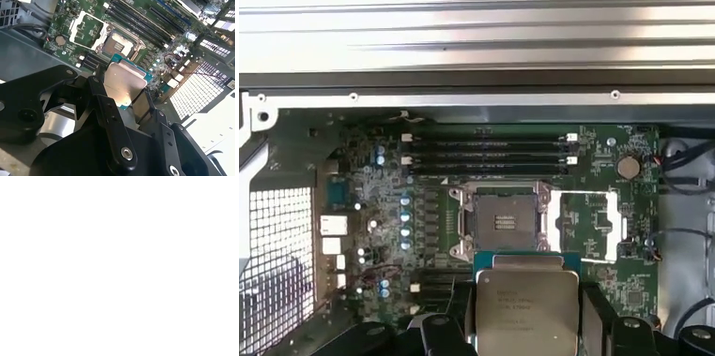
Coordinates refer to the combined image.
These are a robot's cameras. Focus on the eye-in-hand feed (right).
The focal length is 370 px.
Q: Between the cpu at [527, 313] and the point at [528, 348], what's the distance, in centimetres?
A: 1.5 cm
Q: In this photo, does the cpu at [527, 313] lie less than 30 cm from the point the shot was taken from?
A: Yes
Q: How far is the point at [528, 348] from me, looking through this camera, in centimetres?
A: 15.4 cm
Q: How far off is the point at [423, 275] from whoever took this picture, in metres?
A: 0.345 m
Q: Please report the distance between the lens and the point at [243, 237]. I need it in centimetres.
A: 22.2 cm
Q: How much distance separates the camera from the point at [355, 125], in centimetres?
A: 34.9 cm
